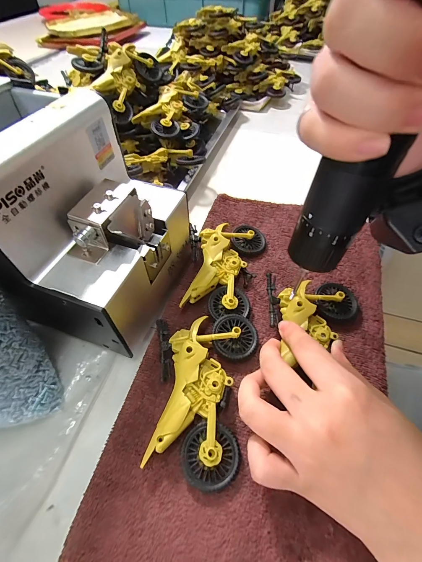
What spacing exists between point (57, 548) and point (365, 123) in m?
0.269

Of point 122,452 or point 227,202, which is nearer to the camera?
point 122,452

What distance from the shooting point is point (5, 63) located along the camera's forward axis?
1.260 ft

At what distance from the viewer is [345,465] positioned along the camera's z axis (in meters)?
0.138

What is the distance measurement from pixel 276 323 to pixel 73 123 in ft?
0.663

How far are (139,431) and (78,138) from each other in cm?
20.3

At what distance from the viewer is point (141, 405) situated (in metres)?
0.196

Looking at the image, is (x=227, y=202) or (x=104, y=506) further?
(x=227, y=202)

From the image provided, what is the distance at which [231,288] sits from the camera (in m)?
0.243

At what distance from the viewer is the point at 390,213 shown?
0.155 meters

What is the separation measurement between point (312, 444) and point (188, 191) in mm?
298

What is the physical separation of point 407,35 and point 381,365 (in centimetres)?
21.1

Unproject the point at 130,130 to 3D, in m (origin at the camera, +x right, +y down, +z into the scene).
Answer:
(-0.104, -0.195, 0.347)

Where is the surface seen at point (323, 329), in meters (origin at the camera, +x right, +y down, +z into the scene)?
(0.092, 0.040, 0.220)

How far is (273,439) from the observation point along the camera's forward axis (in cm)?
15.4

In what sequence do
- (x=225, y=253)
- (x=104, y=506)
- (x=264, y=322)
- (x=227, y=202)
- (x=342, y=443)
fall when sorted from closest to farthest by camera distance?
1. (x=342, y=443)
2. (x=104, y=506)
3. (x=264, y=322)
4. (x=225, y=253)
5. (x=227, y=202)

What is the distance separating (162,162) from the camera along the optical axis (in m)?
0.319

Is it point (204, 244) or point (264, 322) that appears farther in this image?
point (204, 244)

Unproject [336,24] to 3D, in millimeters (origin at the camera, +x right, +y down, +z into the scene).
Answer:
(45, -92, 97)

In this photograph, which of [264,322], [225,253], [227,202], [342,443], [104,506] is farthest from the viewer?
[227,202]

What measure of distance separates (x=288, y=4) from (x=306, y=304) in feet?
2.832

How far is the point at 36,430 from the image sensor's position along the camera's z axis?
0.193 metres

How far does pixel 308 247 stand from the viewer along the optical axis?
0.159 m
